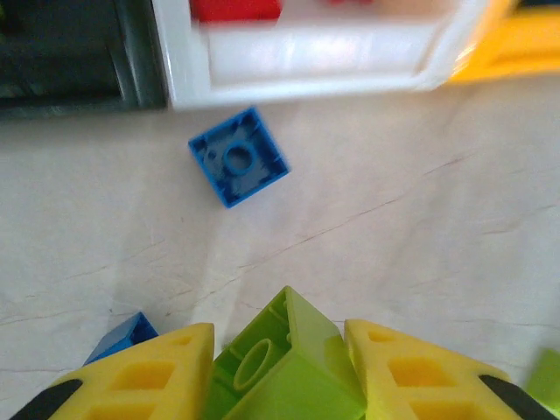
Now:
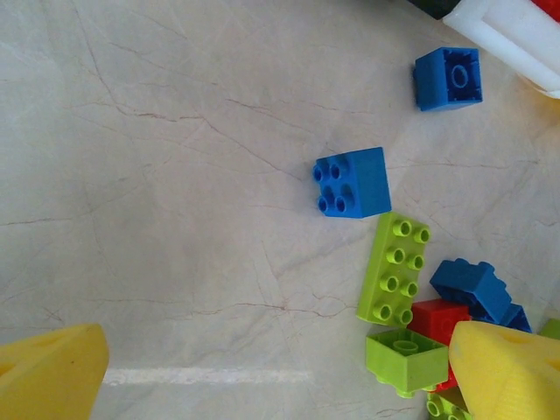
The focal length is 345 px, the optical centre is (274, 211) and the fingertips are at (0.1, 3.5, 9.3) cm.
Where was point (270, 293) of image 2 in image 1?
out of view
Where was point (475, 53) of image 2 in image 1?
[253, 113]
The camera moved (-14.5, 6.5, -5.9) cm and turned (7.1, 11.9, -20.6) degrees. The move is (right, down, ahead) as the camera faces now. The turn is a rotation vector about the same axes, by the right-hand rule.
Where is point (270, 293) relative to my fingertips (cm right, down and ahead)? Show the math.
In image 1: out of view, so can't triangulate
Estimated depth ≈ 17.6 cm
Right of the camera = (x − centre x) × depth / focal length = (270 − 274) × 17.6 / 345 = -0.2 cm
Down from the camera = (y − centre y) × depth / focal length = (293 − 211) × 17.6 / 345 = 4.2 cm
Offset = (right, down, depth) − fingertips = (-0.2, 4.2, 17.6) − (0.1, 3.5, 9.3) = (-0.3, 0.7, 8.3) cm
If I closed now, would that point be between the fingertips? no
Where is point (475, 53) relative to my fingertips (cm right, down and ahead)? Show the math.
In image 1: (253, 113)
Lens distortion: small
Corrected for the turn = (253, 113) rotated by (-7.1, -11.9, 20.6) degrees = (211, 141)
Parallax in x = 211 − 475 = -264 px
Pixels from centre = 211 − 274 = -63 px
Depth = (focal length × move right − pixels from centre × move ahead) / parallax = (345 × (-14.5) − (-63) × (-5.9)) / (-264) = (-5002.5 − 371.7) / (-264) = -5374.2 / (-264) = 20.4 cm
Right of the camera ≈ 12.1 cm
Down from the camera ≈ -9.4 cm
Offset = (right, down, depth) − fingertips = (12.1, -9.4, 20.4) − (0.1, 3.5, 9.3) = (12.0, -12.9, 11.1) cm
If I closed now, would that point be between the fingertips? no
